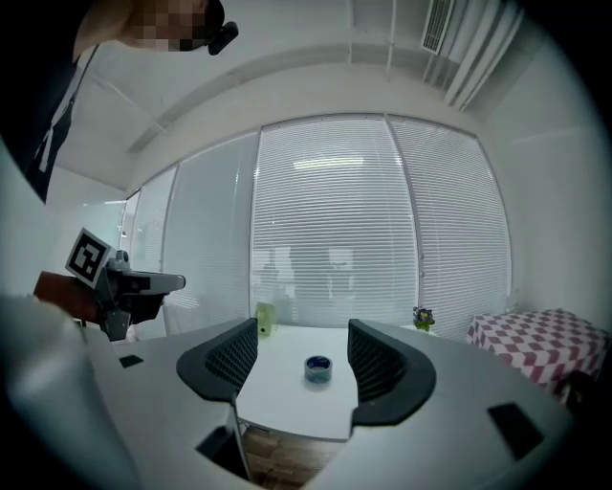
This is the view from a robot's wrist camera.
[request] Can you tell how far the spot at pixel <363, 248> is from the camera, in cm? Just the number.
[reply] 76.2
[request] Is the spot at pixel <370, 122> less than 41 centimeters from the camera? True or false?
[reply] false
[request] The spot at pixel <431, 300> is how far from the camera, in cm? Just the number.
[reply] 64.7
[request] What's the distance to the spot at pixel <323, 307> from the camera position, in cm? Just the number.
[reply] 76.2
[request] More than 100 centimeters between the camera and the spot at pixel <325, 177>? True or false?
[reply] false
